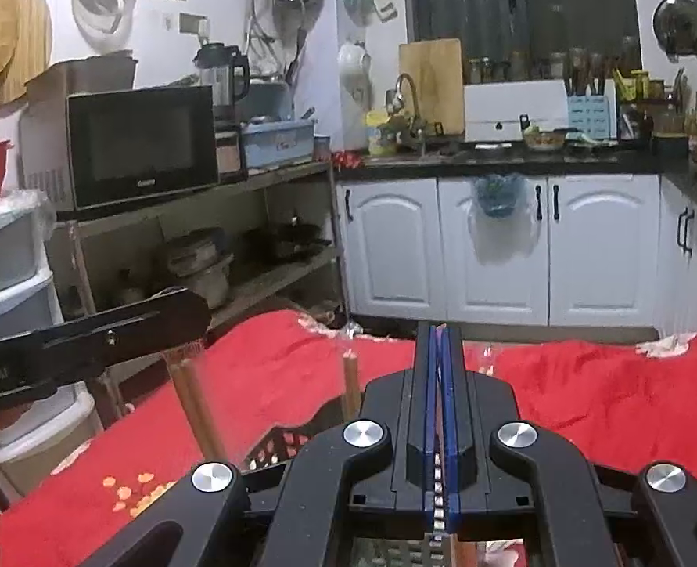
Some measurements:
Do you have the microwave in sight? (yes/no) yes
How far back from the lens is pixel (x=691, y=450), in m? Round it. I'd estimate 0.4 m.
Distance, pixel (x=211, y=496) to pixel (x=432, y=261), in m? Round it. Around 1.8 m.
